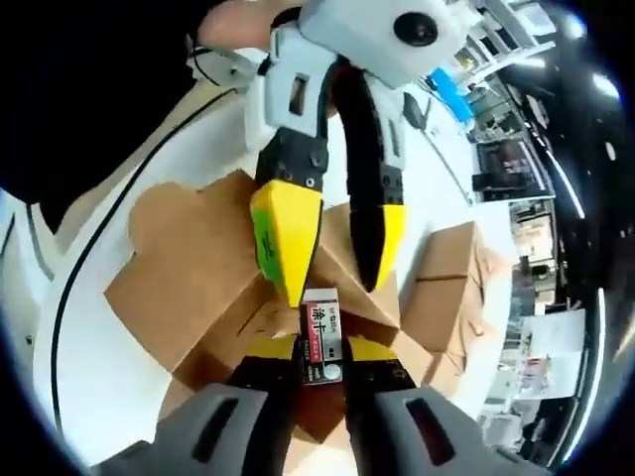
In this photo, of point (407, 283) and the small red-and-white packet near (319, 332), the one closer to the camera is the small red-and-white packet near (319, 332).
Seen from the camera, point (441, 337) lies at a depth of seventeen centimetres.
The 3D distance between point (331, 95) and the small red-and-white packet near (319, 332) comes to fifteen centimetres.
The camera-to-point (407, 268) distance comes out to twenty-six centimetres.
